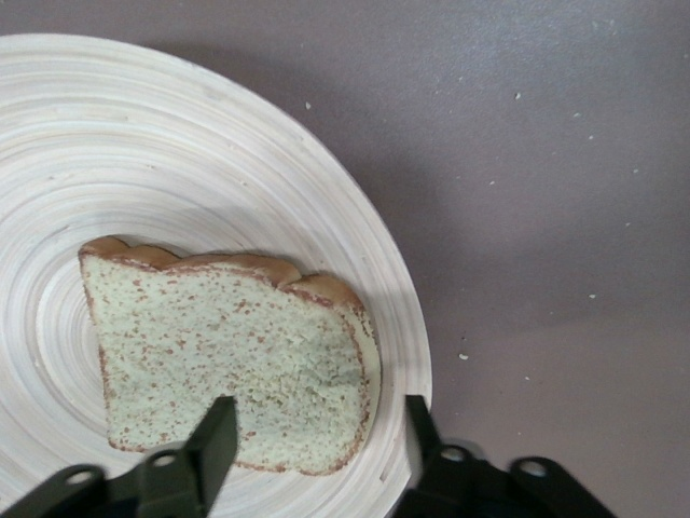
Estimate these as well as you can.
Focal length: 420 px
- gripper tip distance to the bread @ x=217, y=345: 0.06 m.
